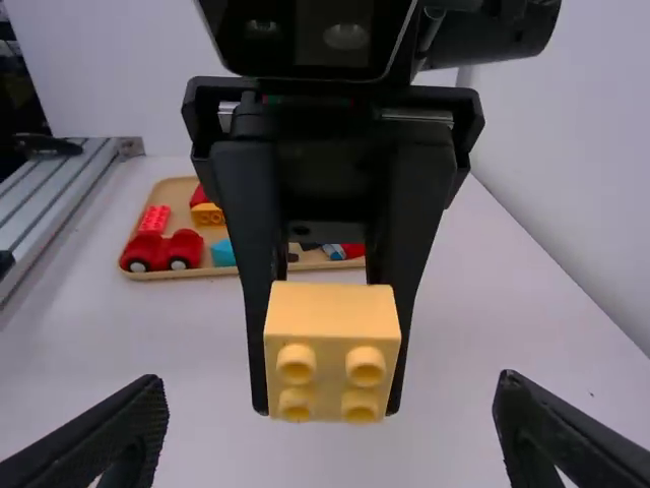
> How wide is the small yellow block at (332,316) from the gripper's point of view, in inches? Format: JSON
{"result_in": 1.2}
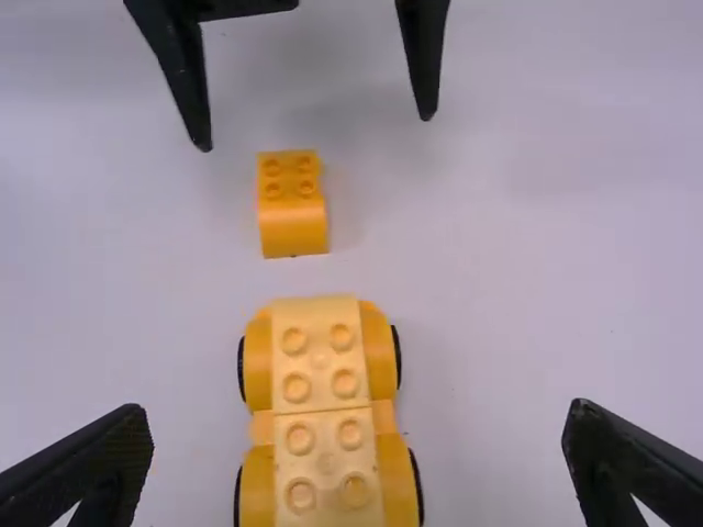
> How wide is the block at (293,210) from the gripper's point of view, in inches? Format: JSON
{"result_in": 1.3}
